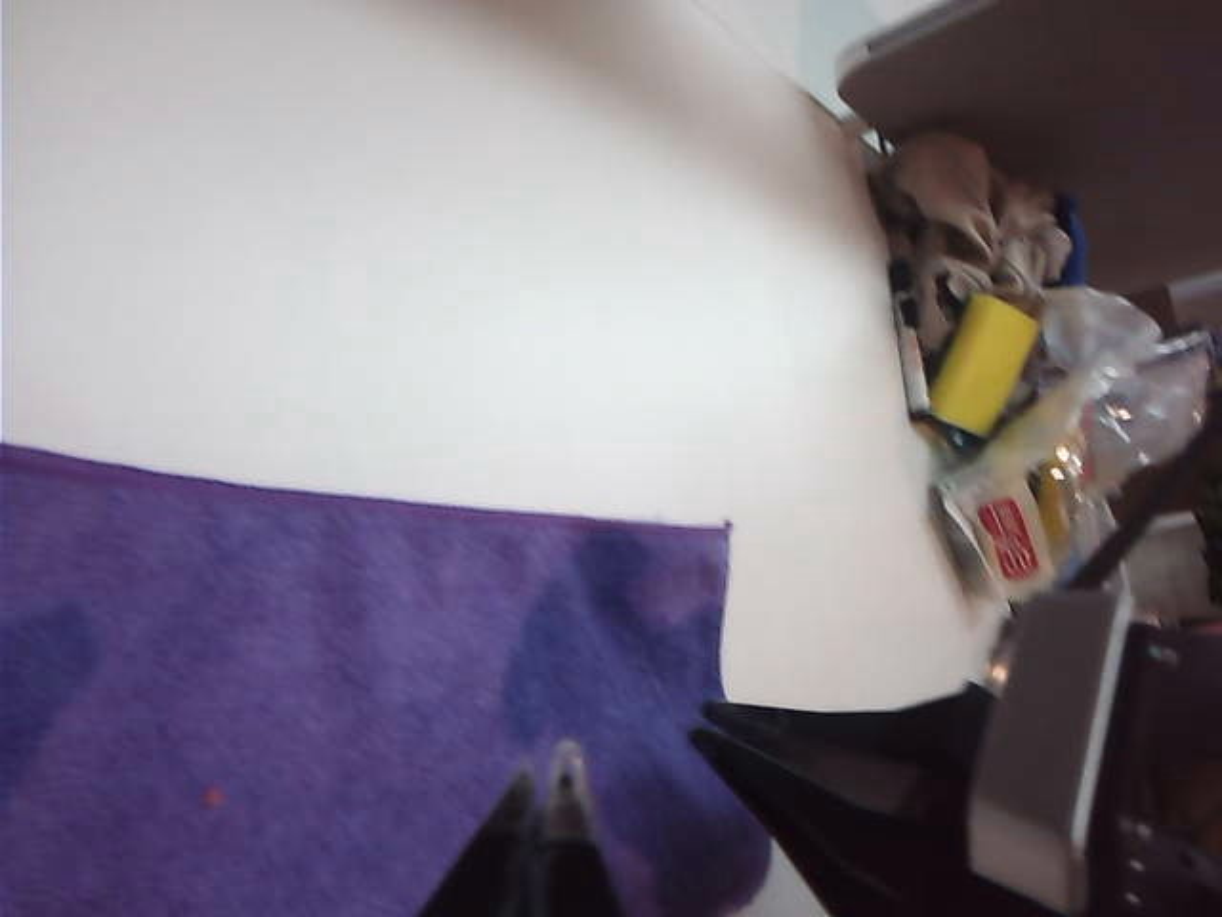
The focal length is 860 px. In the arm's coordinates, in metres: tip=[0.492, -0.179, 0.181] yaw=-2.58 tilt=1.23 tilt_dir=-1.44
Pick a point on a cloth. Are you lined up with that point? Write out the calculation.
Cloth: pixel (273, 696)
Going straight down, the gripper lands at: (57, 860)
Offset right in the image ≈ 0.037 m
Offset up in the image ≈ 0.040 m
Image right, in the arm's axes = (cos(yaw), sin(yaw)) = (cos(-2.58), sin(-2.58)) = (-0.846, -0.533)
Image up, in the arm's axes = (-sin(yaw), cos(yaw)) = (0.533, -0.846)
Move = offset right × image right + offset up × image up = 0.037 × (-0.846, -0.533) + 0.040 × (0.533, -0.846) = (-0.010, -0.054) m
Goal = tip + move = (0.492, -0.179) + (-0.010, -0.054) = (0.482, -0.233) m
Distance to move = √((-0.010)² + (-0.054)²) = 0.055 m
Lined up (within 0.02 m)? 0.055 ≥ 0.02, so no
